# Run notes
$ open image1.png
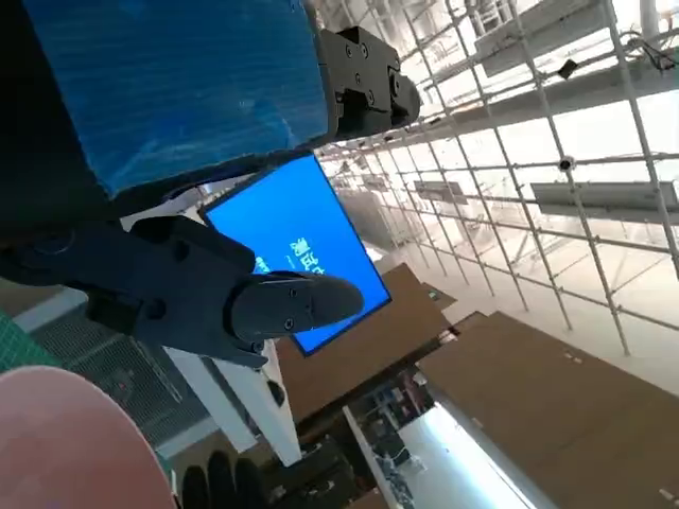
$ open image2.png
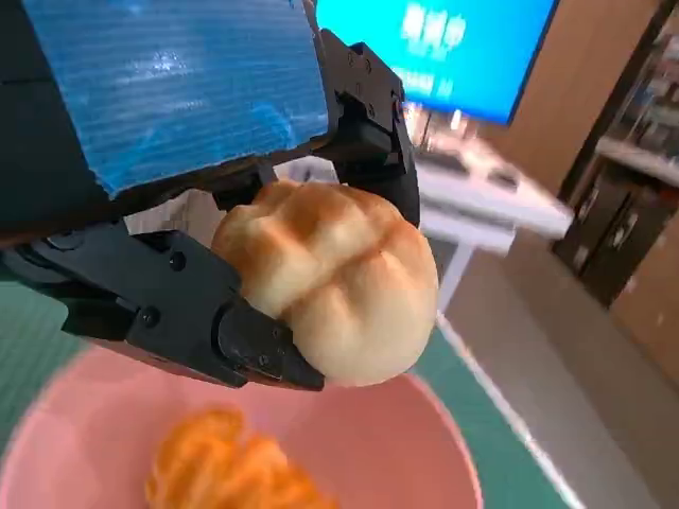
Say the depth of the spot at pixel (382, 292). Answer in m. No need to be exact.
0.1
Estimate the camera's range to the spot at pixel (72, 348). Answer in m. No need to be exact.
0.3
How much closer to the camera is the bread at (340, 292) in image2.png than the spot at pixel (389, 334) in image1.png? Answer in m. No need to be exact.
3.9
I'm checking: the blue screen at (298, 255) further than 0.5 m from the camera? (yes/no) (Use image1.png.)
yes
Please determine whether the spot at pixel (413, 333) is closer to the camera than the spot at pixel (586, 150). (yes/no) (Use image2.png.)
yes
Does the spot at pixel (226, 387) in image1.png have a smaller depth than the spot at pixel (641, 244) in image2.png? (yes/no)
yes
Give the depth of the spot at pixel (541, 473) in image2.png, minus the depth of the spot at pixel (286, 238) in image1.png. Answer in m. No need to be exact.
-0.8
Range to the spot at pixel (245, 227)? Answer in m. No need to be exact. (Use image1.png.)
1.1
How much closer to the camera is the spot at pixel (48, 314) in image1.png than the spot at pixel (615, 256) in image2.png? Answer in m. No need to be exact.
1.4
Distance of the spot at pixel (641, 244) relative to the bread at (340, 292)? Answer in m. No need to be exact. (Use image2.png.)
2.9
